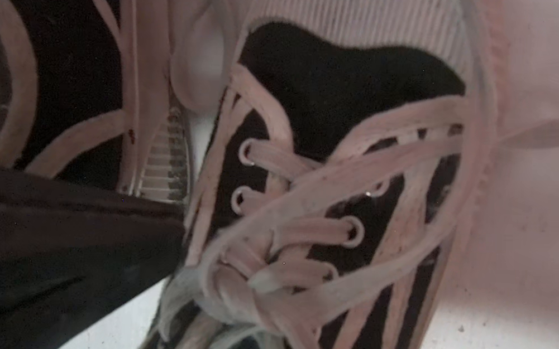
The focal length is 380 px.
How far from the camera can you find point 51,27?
14.7 centimetres

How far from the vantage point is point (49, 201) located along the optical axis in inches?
3.36

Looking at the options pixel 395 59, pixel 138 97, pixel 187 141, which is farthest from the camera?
pixel 187 141

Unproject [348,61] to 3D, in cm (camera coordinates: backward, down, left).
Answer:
(-12.6, -3.3, -2.3)

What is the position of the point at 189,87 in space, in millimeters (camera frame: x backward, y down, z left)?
(-194, -37, 42)

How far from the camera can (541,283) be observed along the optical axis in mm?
127

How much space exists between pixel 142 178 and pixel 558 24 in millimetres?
172

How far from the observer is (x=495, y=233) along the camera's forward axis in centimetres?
13.4

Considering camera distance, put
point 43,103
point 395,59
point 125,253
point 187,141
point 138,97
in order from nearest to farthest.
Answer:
point 125,253 → point 395,59 → point 43,103 → point 138,97 → point 187,141

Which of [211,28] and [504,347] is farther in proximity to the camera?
[211,28]

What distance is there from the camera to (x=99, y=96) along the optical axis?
0.159 meters

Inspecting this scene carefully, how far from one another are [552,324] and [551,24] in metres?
0.101

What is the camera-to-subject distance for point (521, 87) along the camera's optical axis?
0.131m

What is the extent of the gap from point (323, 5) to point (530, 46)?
74mm

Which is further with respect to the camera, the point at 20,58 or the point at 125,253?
the point at 20,58

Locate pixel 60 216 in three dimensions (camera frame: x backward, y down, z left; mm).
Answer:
(-85, 9, 46)

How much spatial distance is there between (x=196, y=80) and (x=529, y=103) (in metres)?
0.143

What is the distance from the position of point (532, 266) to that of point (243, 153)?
0.372 feet

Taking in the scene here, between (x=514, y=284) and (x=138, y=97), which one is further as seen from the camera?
(x=138, y=97)

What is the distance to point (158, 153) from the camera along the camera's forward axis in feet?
0.603

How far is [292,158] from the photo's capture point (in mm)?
123

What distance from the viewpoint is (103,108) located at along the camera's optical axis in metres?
0.160

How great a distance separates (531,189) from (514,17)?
0.057 meters
